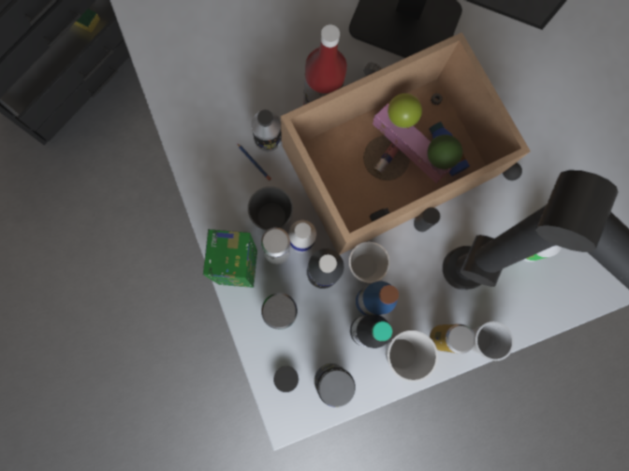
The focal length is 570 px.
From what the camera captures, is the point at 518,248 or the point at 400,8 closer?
the point at 518,248

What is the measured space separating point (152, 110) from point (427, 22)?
24.60 inches

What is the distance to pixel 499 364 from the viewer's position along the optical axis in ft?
6.595

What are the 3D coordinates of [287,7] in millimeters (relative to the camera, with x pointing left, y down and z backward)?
(58, -500, -1261)

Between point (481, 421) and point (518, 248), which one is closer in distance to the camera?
point (518, 248)

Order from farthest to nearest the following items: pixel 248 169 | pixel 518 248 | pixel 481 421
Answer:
pixel 481 421 > pixel 248 169 > pixel 518 248

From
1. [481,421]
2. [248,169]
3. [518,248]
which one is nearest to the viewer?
[518,248]

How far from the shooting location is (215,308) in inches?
78.81

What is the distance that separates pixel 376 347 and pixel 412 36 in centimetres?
68.3

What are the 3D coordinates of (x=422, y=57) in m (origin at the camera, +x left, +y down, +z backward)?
(-0.202, -0.332, -1.071)

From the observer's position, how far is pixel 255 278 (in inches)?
45.69

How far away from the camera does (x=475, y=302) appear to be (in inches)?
46.10

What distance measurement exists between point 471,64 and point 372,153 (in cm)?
26.3

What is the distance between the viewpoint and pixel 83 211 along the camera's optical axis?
6.689ft

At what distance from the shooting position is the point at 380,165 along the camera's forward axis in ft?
3.875

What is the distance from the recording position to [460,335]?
3.364 feet

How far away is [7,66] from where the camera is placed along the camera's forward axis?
1.633 metres

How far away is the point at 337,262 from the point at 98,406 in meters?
1.293

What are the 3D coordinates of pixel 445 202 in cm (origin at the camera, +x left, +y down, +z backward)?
(-27.3, -6.9, -120.1)

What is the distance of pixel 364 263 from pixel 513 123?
15.30 inches

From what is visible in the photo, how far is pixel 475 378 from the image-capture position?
1.999 m

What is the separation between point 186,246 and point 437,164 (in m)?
1.177

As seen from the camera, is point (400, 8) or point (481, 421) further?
point (481, 421)
